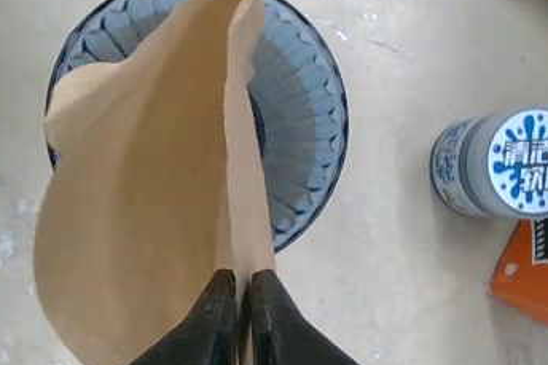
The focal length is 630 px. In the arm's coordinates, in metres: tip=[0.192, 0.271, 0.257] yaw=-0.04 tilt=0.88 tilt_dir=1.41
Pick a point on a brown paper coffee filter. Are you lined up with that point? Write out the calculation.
Brown paper coffee filter: pixel (155, 198)
Going straight down, the gripper lands at: (189, 229)
Error right in the picture: about -0.021 m
Error up in the picture: about 0.020 m
Picture right, in the arm's axes = (cos(yaw), sin(yaw)) = (cos(-0.04), sin(-0.04)) = (0.999, -0.040)
Picture up, in the arm's axes = (-sin(yaw), cos(yaw)) = (0.040, 0.999)
Move = error right * picture right + error up * picture up = -0.021 * (0.999, -0.040) + 0.020 * (0.040, 0.999) = (-0.020, 0.021) m
Target = tip + move = (0.192, 0.271) + (-0.020, 0.021) = (0.172, 0.292) m
Length of the move = sqrt((-0.020)^2 + 0.021^2) = 0.029 m
Lined up (within 0.02 m)? 0.029 >= 0.02, so no
